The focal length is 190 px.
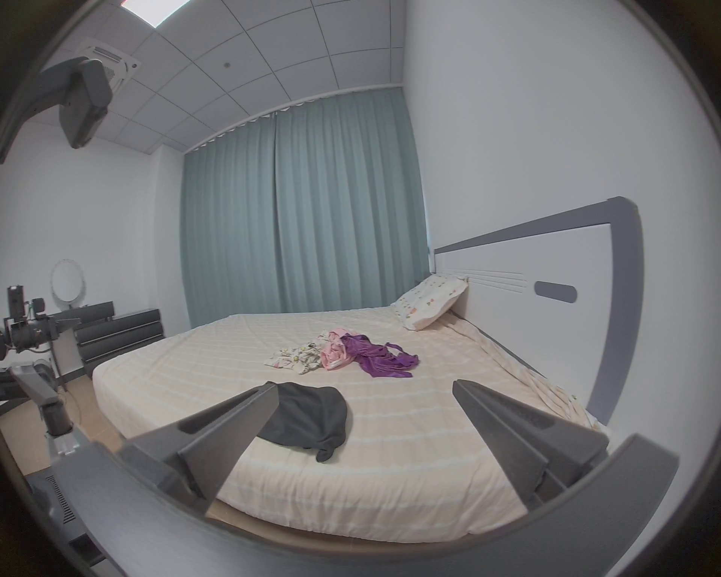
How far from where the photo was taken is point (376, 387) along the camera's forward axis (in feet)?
1.841

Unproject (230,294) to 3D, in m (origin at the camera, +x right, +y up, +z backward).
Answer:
(-1.641, -0.066, -2.201)

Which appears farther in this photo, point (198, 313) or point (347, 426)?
point (198, 313)

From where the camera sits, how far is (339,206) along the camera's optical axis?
192.9 centimetres

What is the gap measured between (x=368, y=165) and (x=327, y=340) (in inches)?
73.15

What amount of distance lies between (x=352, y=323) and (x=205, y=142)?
3378 millimetres

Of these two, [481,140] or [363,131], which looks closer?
[481,140]

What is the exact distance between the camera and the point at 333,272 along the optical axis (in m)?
2.021

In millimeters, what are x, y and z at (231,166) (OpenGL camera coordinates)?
(-1666, 1595, -1987)

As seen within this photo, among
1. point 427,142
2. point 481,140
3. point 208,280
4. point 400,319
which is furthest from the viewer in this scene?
point 208,280

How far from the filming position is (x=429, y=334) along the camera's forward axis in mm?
921

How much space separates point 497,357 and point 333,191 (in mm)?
1988

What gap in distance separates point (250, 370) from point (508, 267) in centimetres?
105.3

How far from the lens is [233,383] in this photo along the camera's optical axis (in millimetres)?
590

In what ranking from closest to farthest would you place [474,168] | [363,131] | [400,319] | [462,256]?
[474,168]
[462,256]
[400,319]
[363,131]

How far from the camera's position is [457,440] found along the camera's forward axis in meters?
0.316

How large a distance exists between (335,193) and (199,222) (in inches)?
77.42

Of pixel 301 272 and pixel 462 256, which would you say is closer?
pixel 462 256

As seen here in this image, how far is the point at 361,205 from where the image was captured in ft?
6.246

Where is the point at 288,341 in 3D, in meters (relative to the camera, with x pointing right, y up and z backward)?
(-0.395, -0.287, -1.019)

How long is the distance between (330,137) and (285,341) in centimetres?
214.5

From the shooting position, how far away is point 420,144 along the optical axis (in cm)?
155.0

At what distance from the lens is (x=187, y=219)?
7.025ft
